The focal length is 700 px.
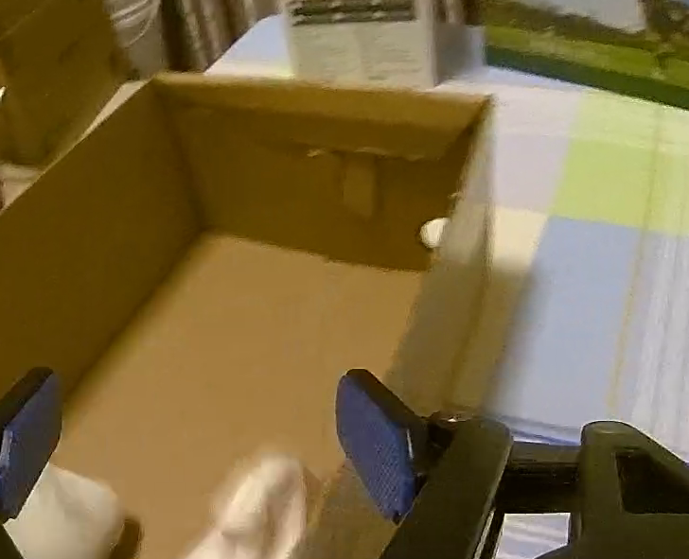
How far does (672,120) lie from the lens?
53.8cm

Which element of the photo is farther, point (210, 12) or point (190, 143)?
point (210, 12)

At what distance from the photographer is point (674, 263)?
428 millimetres

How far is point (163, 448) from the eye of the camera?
368 millimetres

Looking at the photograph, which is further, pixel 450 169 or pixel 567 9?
pixel 567 9

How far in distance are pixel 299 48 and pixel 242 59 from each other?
0.368 ft

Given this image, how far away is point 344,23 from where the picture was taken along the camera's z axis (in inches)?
22.81

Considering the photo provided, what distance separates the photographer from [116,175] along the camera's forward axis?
0.402 meters

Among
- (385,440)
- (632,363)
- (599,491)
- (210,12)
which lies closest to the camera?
(599,491)

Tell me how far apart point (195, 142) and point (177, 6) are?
1.350 metres

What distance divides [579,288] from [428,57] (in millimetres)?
269

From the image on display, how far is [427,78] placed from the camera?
607mm

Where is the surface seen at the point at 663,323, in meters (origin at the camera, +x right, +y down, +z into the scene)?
(0.194, 0.029, 0.395)

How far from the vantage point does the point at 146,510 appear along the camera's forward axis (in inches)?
13.42

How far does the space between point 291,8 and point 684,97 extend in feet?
1.148

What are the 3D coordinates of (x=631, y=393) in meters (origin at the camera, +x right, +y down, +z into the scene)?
(0.160, 0.064, 0.365)

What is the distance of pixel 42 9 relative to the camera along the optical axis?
3.705ft

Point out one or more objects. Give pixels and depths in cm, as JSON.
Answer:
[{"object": "desk", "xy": [675, 241], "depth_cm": 44.0}, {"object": "white cloth", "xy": [256, 506], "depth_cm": 26.7}]
